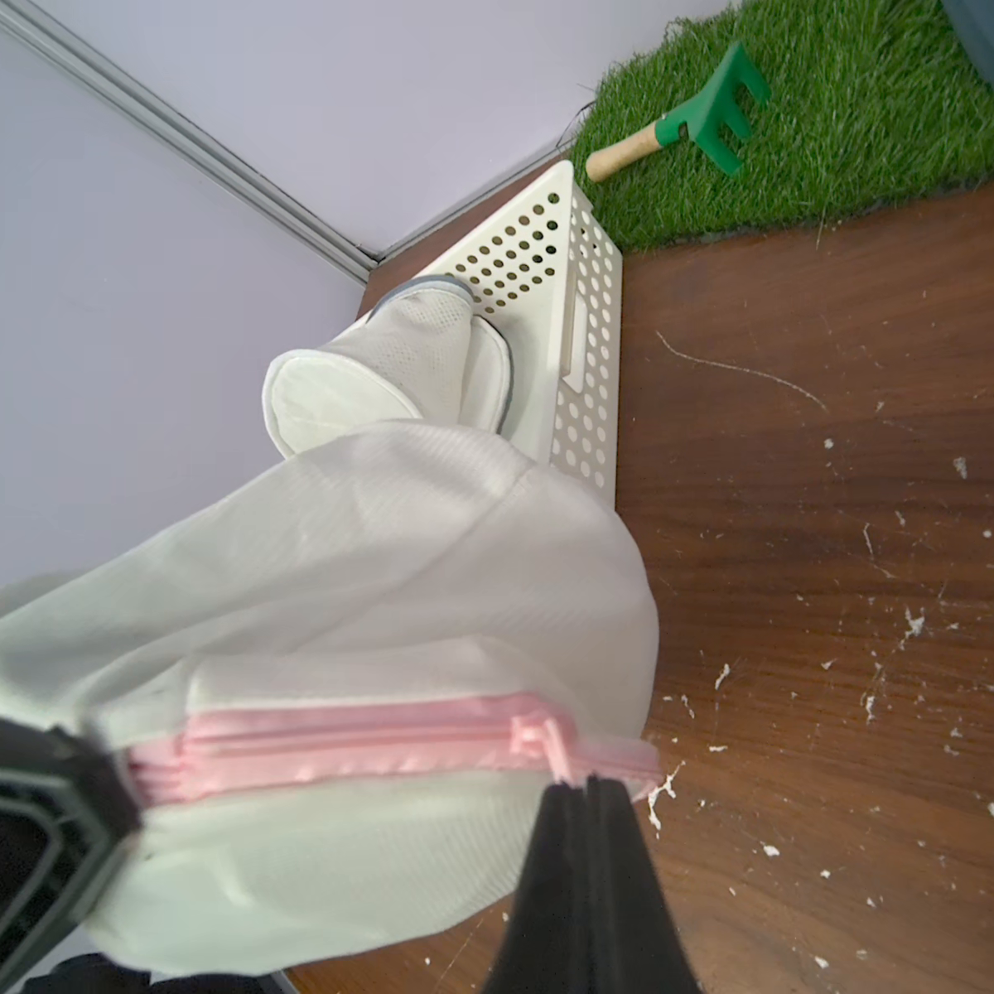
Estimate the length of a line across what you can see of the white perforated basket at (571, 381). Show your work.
Actual size ≈ 19.8 cm
Opposite edges: (495, 214), (615, 454)
Size in pixels = sqrt((615 - 495)^2 + (454 - 214)^2) = 268 px
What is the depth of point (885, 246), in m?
0.30
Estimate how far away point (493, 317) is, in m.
0.51
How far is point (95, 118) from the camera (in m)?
0.64
